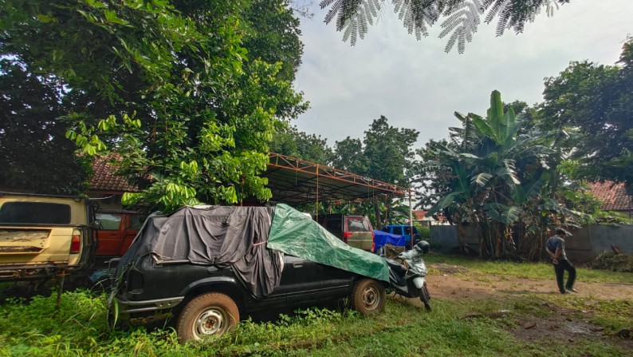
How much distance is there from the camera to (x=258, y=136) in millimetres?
6492

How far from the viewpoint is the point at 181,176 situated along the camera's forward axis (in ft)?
17.4

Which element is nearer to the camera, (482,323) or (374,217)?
(482,323)

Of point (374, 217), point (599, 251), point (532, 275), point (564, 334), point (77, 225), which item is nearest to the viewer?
point (564, 334)

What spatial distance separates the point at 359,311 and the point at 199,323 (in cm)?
255

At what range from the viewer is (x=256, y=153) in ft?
20.0

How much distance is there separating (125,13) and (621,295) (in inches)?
468

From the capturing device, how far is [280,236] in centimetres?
438

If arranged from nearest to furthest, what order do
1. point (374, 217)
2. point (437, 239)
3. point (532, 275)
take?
point (532, 275)
point (437, 239)
point (374, 217)

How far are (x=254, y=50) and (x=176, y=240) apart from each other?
31.5 ft

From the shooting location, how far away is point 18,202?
5.11m

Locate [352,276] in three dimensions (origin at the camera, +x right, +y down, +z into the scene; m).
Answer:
(0.63, 1.69, 4.78)

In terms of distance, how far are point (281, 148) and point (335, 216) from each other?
1212 centimetres

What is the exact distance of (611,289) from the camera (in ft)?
24.0

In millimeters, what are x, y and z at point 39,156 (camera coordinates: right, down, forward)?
(-7585, -611, 7574)

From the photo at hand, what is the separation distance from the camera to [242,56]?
20.2ft

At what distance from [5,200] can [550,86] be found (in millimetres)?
17624

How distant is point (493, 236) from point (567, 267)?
22.4 ft

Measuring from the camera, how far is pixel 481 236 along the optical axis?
13719 mm

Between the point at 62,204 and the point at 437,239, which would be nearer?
the point at 62,204

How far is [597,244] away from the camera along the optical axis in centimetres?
1181

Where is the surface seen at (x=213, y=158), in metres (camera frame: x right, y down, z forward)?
(-2.15, -0.42, 5.77)

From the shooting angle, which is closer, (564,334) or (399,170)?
(564,334)
